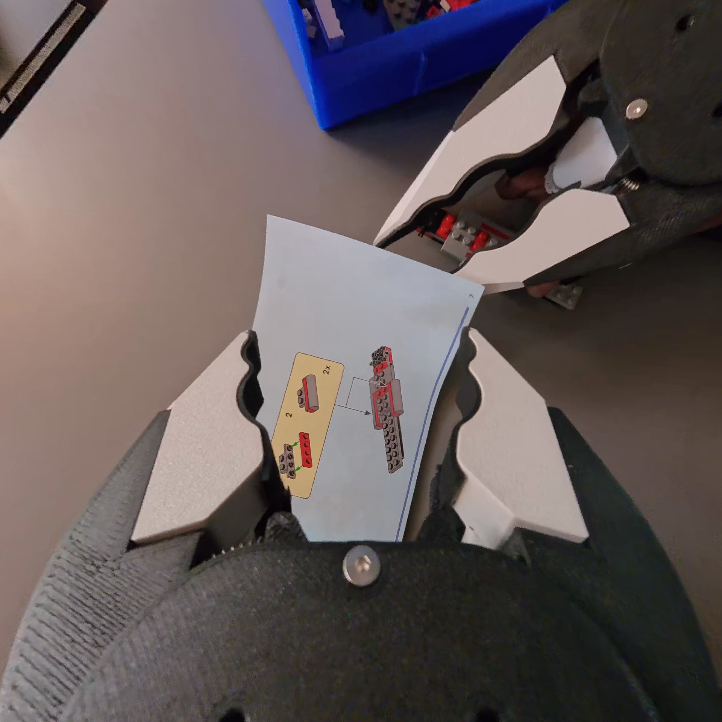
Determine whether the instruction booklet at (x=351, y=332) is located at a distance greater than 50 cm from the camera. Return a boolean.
false
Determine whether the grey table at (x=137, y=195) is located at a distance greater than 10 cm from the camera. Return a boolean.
true
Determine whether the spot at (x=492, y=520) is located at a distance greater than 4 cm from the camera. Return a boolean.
true
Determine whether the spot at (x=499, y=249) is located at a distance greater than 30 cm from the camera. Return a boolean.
false
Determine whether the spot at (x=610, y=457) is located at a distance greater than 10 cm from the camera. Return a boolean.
true
